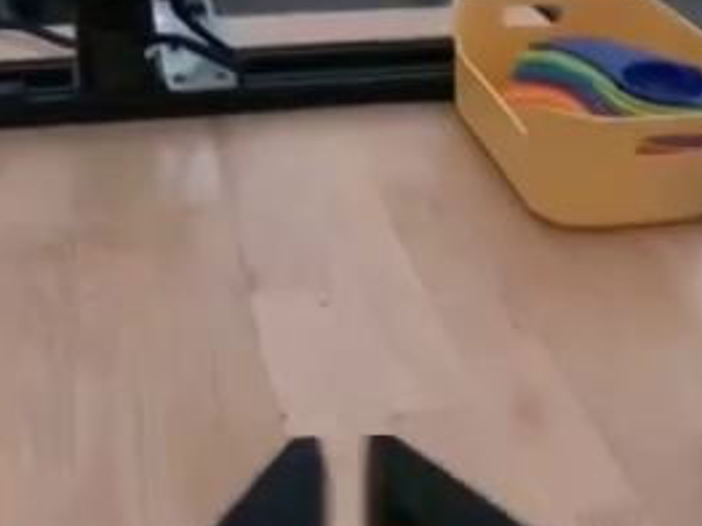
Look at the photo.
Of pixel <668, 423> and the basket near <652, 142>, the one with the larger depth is the basket near <652, 142>.
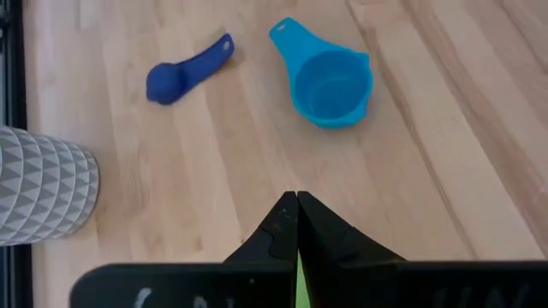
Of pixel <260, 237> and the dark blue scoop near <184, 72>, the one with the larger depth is the dark blue scoop near <184, 72>.
